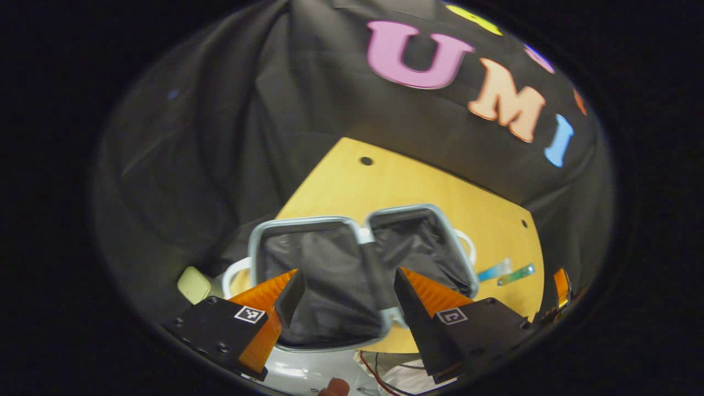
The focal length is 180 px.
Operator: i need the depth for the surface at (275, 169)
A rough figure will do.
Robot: 88 cm
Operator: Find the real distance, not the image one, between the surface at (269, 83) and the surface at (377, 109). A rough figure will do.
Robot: 46 cm
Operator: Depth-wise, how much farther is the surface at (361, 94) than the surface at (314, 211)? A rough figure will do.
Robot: 8 cm
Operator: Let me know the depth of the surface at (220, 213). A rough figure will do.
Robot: 63 cm
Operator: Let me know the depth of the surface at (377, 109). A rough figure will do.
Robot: 54 cm
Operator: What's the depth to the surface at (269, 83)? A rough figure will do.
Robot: 50 cm
